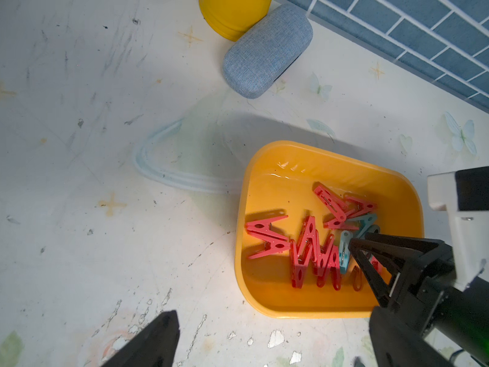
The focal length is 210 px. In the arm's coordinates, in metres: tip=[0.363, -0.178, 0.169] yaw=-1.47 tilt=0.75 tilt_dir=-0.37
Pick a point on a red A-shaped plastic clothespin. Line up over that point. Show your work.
Red A-shaped plastic clothespin: at (259, 230)
Where the gripper would land: (233, 276)
Error right in the picture ≈ 0.039 m
Error up in the picture ≈ 0.038 m
Picture right, in the arm's axes = (cos(yaw), sin(yaw)) = (cos(-1.47), sin(-1.47)) = (0.101, -0.995)
Picture up, in the arm's axes = (-sin(yaw), cos(yaw)) = (0.995, 0.101)
Move = error right × picture right + error up × picture up = 0.039 × (0.101, -0.995) + 0.038 × (0.995, 0.101) = (0.042, -0.035) m
Goal = tip + move = (0.363, -0.178) + (0.042, -0.035) = (0.405, -0.213) m
Length of the move = √(0.042² + (-0.035)²) = 0.055 m
Lined up before moving (within 0.02 m)? 0.055 ≥ 0.02, so no
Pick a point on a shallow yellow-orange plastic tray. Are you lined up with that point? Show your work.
Shallow yellow-orange plastic tray: at (287, 166)
Where the gripper would land: (233, 276)
Error right in the picture ≈ 0.074 m
Error up in the picture ≈ 0.115 m
Picture right, in the arm's axes = (cos(yaw), sin(yaw)) = (cos(-1.47), sin(-1.47)) = (0.101, -0.995)
Picture up, in the arm's axes = (-sin(yaw), cos(yaw)) = (0.995, 0.101)
Move = error right × picture right + error up × picture up = 0.074 × (0.101, -0.995) + 0.115 × (0.995, 0.101) = (0.122, -0.062) m
Goal = tip + move = (0.363, -0.178) + (0.122, -0.062) = (0.485, -0.240) m
Length of the move = √(0.122² + (-0.062)²) = 0.137 m
Lined up (within 0.02 m)? 0.137 ≥ 0.02, so no
